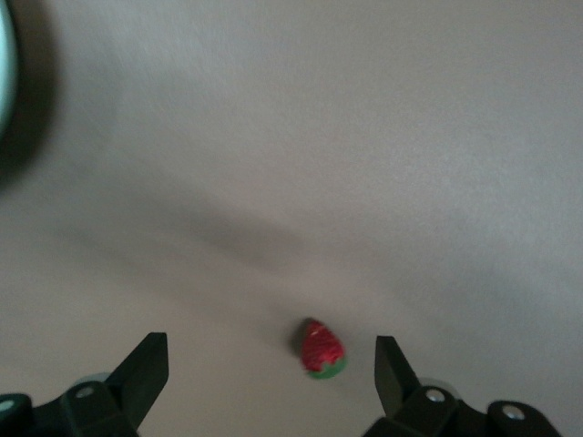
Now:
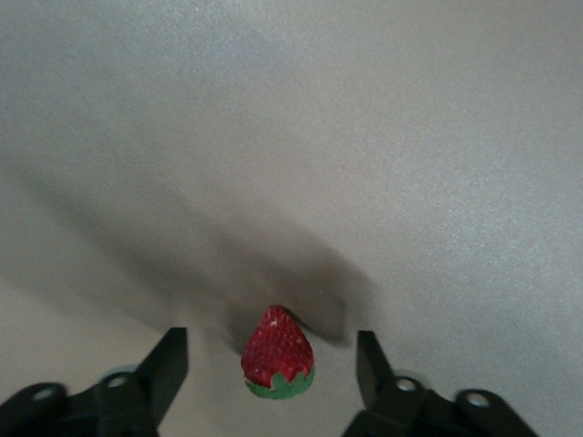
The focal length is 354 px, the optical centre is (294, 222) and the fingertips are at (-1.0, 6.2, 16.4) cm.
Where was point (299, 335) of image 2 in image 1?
[332, 336]
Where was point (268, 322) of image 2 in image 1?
[312, 333]
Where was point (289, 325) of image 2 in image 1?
[324, 332]
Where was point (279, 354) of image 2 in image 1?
[323, 350]
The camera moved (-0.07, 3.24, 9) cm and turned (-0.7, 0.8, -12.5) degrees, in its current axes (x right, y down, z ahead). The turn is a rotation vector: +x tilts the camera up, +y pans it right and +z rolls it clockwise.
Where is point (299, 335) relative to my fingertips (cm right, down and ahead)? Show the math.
Match in image 1: (332, 336)
Lens distortion: small
Corrected for the turn = (332, 336) rotated by (0.7, -0.8, 12.5) degrees = (302, 336)
Shift in x = 302 - 299 = 3 px, too small to triangulate
Depth: about 14.5 cm
Right of the camera = (x - centre x) * depth / focal length = (299 - 294) * 14.5 / 354 = 0.2 cm
Down from the camera = (y - centre y) * depth / focal length = (335 - 222) * 14.5 / 354 = 4.6 cm
Offset = (right, down, depth) - fingertips = (0.2, 4.6, 14.5) - (-1.0, 6.2, 16.4) = (1.2, -1.6, -1.9) cm
Between the fingers? maybe
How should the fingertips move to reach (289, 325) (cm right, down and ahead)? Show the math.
Match in image 1: (324, 332)
Lens distortion: small, but the point shifts too little to triangulate reliably
Depth: about 14.6 cm
Right of the camera = (x - centre x) * depth / focal length = (289 - 294) * 14.6 / 354 = -0.2 cm
Down from the camera = (y - centre y) * depth / focal length = (325 - 222) * 14.6 / 354 = 4.2 cm
Offset = (right, down, depth) - fingertips = (-0.2, 4.2, 14.6) - (-1.0, 6.2, 16.4) = (0.8, -2.0, -1.8) cm
Between the fingers? no
